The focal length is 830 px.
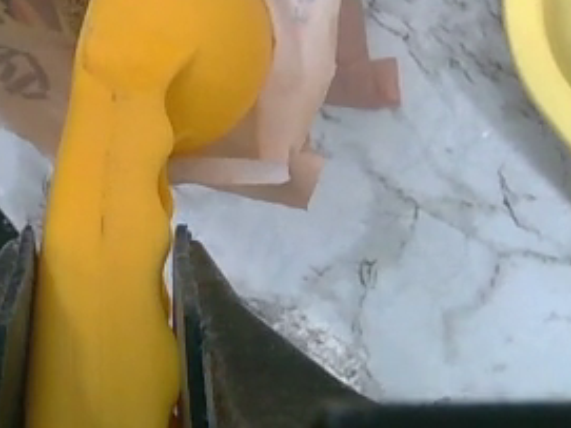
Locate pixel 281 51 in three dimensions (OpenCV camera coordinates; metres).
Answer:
(-0.001, -0.041, 0.211)

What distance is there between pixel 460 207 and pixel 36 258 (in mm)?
286

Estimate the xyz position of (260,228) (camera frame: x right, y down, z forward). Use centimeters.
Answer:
(-1.3, 0.7, 40.2)

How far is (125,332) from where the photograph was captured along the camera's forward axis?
0.396 feet

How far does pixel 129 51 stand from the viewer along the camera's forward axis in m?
0.17

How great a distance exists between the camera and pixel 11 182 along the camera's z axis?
41.3cm

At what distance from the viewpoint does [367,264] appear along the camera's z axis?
1.307 ft

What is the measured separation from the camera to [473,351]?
39.9 centimetres

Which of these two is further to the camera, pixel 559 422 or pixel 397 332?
pixel 397 332

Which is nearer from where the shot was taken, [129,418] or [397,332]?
[129,418]

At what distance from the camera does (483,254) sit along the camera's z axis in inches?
15.42

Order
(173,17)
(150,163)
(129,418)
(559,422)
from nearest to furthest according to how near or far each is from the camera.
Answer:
(559,422), (129,418), (150,163), (173,17)

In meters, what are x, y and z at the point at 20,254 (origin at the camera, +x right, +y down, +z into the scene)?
(-0.043, 0.007, 0.130)

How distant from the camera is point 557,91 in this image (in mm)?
297

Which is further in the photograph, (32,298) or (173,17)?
(173,17)

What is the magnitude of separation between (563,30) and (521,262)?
0.436 ft

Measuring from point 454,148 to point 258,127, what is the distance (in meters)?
0.19

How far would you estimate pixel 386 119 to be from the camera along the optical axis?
38.7cm

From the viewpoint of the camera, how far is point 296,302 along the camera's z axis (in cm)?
40.5

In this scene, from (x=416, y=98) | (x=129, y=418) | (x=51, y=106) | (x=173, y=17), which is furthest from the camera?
(x=416, y=98)

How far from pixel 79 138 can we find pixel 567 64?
7.67 inches

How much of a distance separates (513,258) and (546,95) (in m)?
0.11

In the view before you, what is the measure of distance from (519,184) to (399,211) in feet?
0.17
